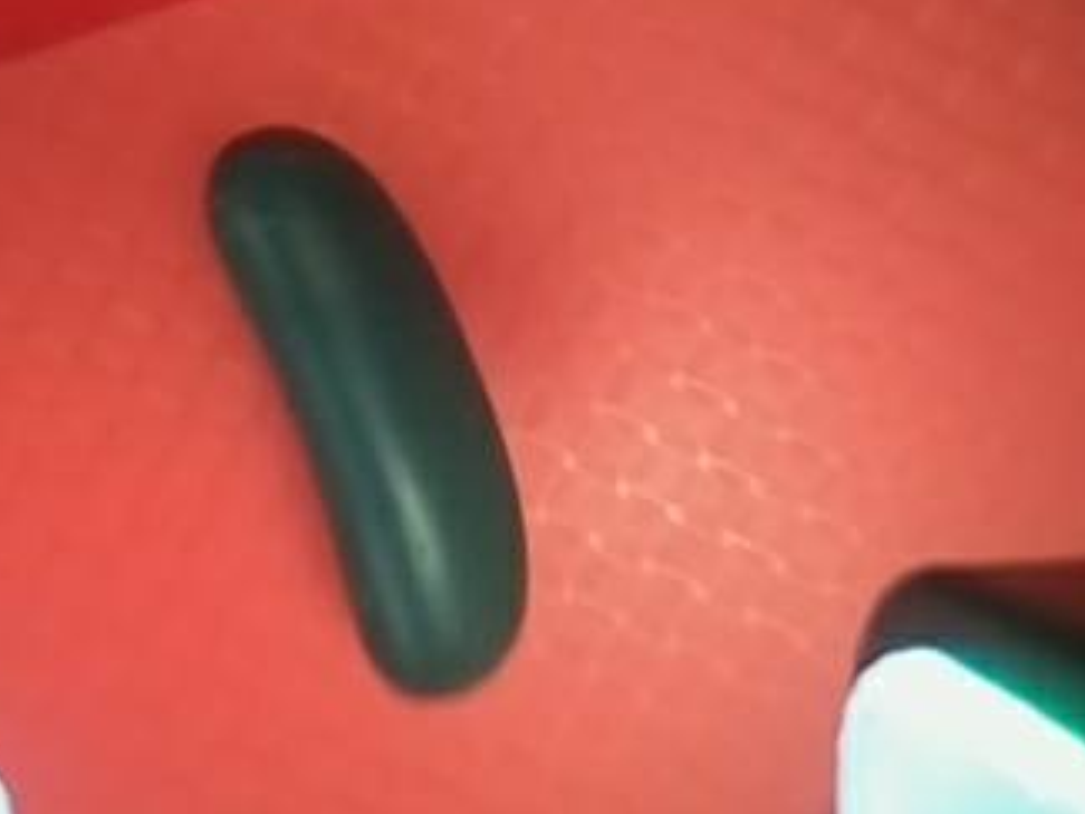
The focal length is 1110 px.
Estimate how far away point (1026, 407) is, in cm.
17.2
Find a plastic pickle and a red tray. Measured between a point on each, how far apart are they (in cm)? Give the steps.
Plastic pickle: at (366, 403), depth ≈ 14.3 cm
Red tray: at (1019, 85), depth ≈ 16.8 cm
Gap in the image plane ≈ 11.0 cm
Depth gap = 16.8 − 14.3 = 2.5 cm
Total distance = √(gap in the image plane² + depth gap²) = √(11.0² + 2.5²) = 11.3 cm
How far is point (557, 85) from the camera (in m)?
0.164
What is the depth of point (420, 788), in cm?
17.0
